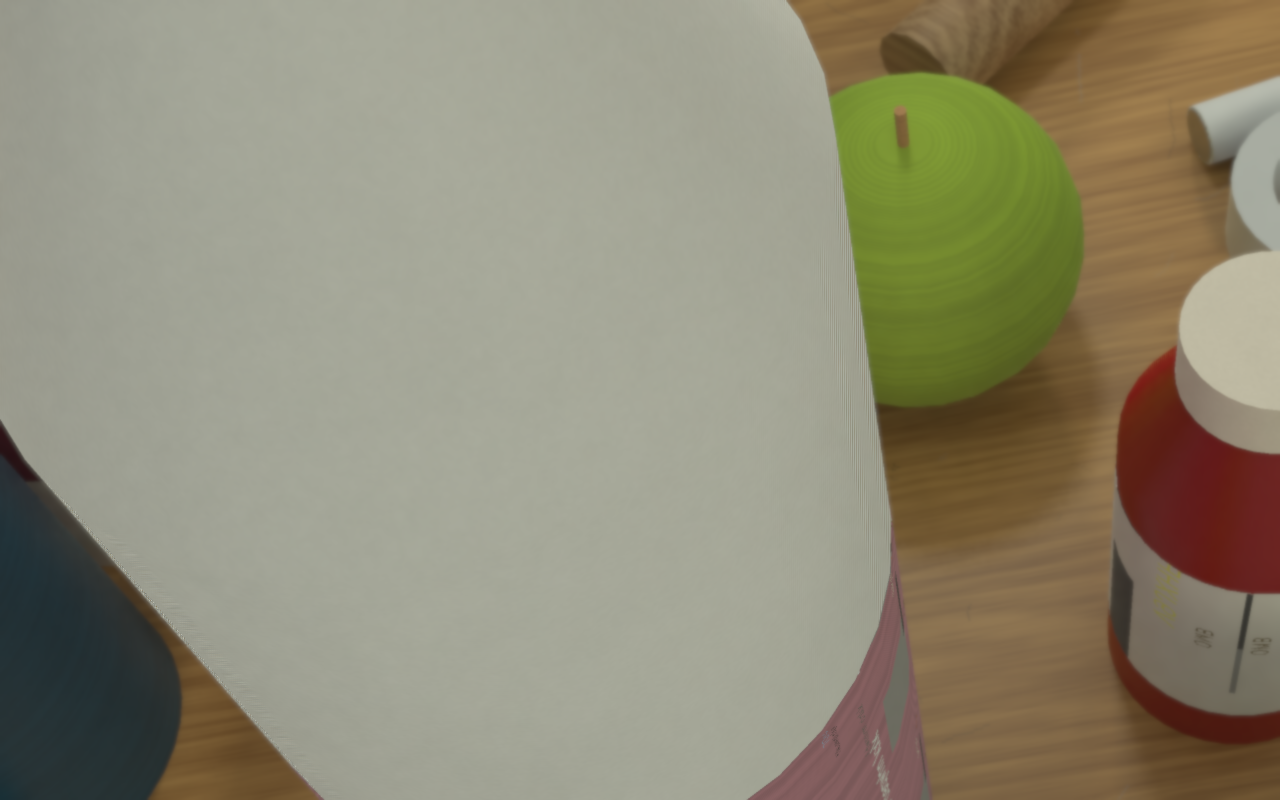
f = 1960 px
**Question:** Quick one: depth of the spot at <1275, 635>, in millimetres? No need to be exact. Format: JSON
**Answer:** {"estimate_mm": 345}

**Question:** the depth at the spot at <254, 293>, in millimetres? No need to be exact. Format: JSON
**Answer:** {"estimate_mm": 158}

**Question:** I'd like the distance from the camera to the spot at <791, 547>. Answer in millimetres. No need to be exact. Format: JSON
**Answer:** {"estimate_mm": 203}

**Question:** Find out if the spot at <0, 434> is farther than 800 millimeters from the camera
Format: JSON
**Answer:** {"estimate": false}

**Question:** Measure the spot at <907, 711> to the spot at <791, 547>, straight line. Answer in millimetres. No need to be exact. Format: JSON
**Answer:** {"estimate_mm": 86}

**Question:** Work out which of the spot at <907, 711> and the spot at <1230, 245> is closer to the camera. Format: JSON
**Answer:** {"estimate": "spot at <907, 711>"}

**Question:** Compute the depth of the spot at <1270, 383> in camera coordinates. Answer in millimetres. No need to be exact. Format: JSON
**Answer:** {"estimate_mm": 301}

